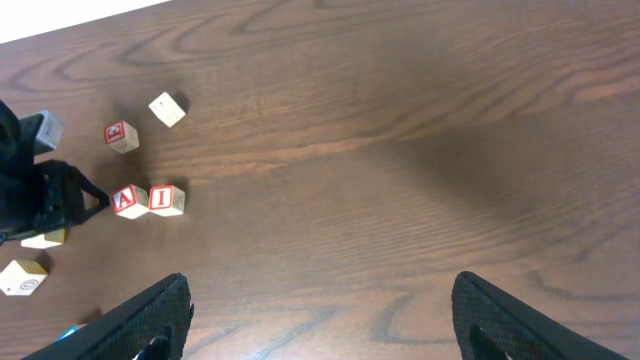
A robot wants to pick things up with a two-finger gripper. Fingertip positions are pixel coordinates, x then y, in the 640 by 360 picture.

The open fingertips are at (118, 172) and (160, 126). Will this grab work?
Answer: No

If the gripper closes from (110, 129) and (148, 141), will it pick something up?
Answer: Yes

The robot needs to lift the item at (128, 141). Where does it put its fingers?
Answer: [[106, 163], [146, 117]]

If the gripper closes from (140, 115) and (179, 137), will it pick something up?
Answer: No

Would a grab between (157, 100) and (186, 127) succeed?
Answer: Yes

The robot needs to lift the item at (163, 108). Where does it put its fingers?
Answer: [[157, 125], [185, 101]]

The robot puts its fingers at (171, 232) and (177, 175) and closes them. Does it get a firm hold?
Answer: Yes

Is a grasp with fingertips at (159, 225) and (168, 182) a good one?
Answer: Yes

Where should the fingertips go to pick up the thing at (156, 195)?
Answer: [[160, 230], [179, 177]]

